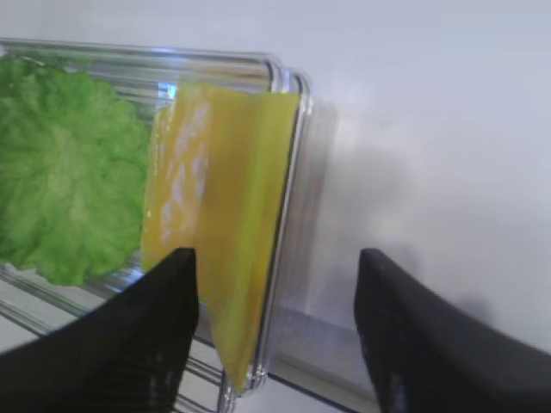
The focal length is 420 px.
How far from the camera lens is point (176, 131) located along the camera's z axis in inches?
7.73

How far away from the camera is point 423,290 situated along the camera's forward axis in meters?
0.092

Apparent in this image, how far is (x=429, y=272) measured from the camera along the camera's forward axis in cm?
18.5

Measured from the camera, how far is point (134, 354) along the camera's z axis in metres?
0.073

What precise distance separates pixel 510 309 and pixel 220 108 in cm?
14.5

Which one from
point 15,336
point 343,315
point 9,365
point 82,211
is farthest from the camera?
point 15,336

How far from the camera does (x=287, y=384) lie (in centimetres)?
21.9

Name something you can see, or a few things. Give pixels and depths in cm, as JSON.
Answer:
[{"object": "leaning cheese", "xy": [220, 241], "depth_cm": 16.4}]

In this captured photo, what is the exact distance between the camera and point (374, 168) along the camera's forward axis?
0.194 meters

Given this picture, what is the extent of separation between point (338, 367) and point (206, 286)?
3.22 inches

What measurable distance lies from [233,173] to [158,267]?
62mm

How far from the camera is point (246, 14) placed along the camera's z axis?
22.2 cm

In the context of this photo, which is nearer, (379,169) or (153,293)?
(153,293)

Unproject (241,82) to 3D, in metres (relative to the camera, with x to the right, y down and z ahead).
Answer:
(-0.016, -0.050, 0.188)

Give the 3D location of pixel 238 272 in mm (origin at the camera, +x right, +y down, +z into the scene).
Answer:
(-14, 28, 149)

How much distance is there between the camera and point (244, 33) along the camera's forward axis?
0.223m

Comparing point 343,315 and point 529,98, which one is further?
point 343,315
